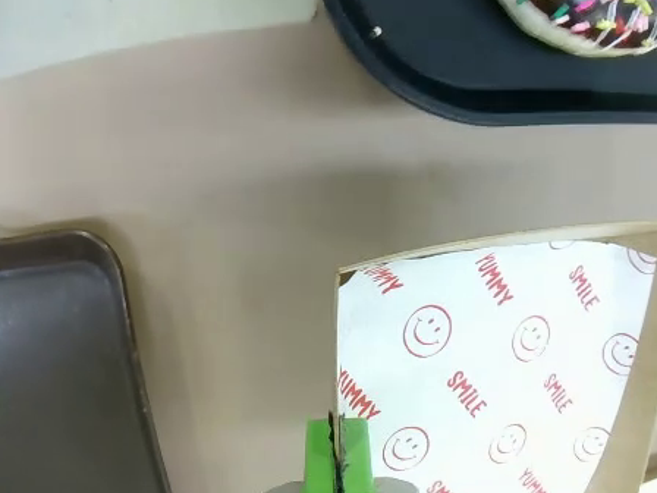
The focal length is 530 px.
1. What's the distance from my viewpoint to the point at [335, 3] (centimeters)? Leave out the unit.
29.1
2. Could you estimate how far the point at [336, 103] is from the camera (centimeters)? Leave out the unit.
31.0
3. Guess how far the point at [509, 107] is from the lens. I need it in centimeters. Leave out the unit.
30.4
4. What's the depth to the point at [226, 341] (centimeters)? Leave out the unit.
31.9
